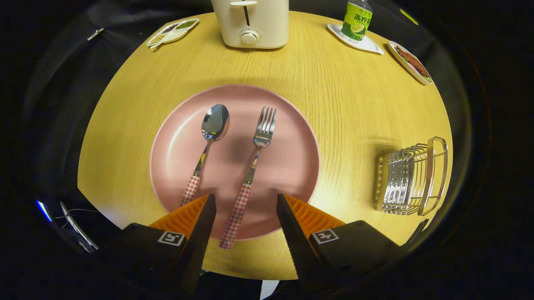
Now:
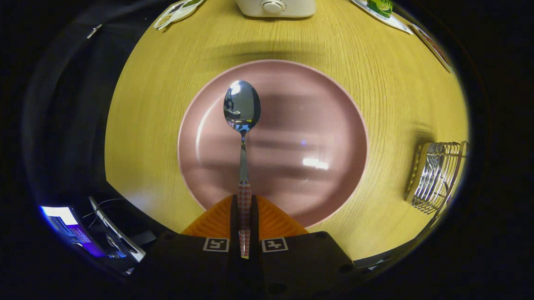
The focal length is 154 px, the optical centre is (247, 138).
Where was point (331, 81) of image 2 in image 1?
[287, 103]
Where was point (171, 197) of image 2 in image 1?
[138, 207]
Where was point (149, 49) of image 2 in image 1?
[138, 66]
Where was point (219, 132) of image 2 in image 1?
[189, 146]
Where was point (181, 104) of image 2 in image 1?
[158, 120]
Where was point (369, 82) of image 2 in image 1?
[325, 104]
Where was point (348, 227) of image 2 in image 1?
hidden
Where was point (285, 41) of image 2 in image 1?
[255, 71]
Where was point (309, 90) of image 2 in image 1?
[269, 113]
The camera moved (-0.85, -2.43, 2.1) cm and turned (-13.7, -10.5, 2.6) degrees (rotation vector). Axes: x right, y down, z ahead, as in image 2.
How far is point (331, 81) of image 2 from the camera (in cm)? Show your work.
In image 1: (287, 103)
Lens distortion: too large to triangulate
Depth by eye ~ 12.4 cm
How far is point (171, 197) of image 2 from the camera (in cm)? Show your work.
In image 1: (138, 207)
Lens distortion: too large to triangulate
Depth by eye ~ 21.4 cm
